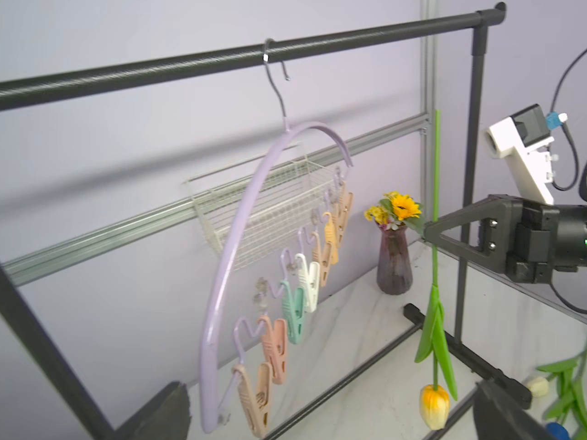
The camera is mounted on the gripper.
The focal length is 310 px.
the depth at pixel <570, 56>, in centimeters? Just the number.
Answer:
54.4
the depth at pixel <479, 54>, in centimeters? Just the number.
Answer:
36.6
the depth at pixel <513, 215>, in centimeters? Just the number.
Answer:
25.7
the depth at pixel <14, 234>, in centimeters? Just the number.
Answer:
53.9
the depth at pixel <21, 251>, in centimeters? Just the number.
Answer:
54.9
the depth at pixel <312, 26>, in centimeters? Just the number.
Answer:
64.8
